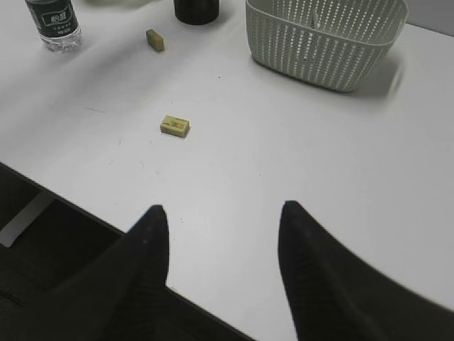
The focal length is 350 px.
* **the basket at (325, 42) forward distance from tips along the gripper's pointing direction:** 35.7cm
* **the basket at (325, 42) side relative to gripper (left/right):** right
